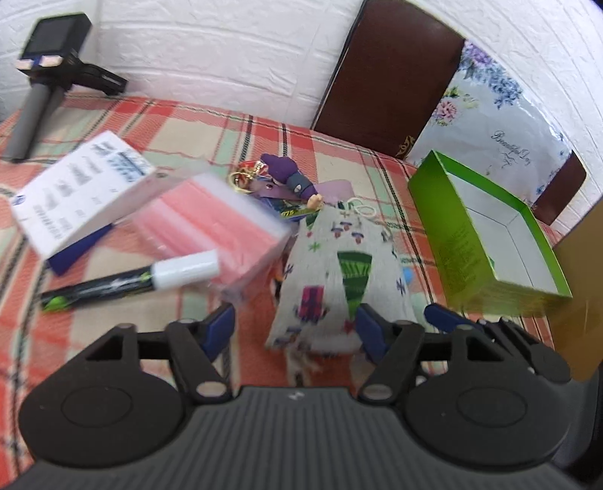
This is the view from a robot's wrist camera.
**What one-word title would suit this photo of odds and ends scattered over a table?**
Clutter

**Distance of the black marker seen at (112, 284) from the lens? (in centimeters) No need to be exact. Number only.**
14

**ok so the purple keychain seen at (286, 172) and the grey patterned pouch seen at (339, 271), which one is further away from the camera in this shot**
purple keychain

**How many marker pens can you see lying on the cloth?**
Just one

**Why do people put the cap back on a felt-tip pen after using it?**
It keeps the ink in the tip from drying out.

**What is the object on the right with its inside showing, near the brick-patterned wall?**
An open green box

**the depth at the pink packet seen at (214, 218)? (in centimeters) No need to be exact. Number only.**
20

